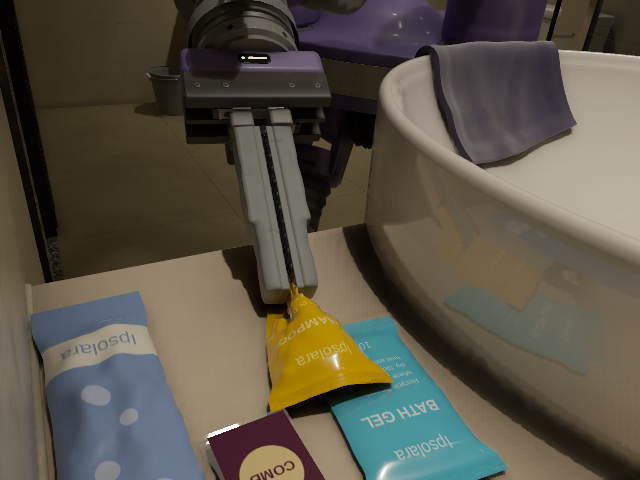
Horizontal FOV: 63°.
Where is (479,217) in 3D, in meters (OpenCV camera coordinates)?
(0.064, -0.009, 0.207)

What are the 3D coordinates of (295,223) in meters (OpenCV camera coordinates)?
(-0.012, -0.008, 0.258)

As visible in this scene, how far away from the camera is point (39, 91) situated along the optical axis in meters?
2.911

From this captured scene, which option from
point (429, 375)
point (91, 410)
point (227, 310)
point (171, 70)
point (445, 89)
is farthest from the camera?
point (171, 70)

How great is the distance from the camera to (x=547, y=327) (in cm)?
19.3

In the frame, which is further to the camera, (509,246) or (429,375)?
(429,375)

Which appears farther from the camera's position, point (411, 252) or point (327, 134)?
point (327, 134)

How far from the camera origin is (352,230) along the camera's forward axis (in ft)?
1.078

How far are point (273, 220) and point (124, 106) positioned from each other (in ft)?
10.422

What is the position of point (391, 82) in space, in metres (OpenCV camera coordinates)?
(0.046, -0.101, 0.332)

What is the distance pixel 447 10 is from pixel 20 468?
831 millimetres

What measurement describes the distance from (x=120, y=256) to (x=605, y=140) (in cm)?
154.4

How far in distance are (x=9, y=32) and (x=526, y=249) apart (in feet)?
5.534

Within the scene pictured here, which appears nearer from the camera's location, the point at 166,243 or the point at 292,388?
the point at 292,388

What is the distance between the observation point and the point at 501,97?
18.40 inches

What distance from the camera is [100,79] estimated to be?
302.7 cm

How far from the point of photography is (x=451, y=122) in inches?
16.47

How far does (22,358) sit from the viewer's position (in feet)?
0.615

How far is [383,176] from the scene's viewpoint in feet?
0.942

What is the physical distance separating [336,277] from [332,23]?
69.0 cm

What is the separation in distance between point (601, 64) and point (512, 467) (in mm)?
452

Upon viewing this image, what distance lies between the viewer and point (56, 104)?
2982mm

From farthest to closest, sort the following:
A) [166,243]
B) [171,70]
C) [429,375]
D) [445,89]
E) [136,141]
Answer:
[171,70] → [136,141] → [166,243] → [445,89] → [429,375]
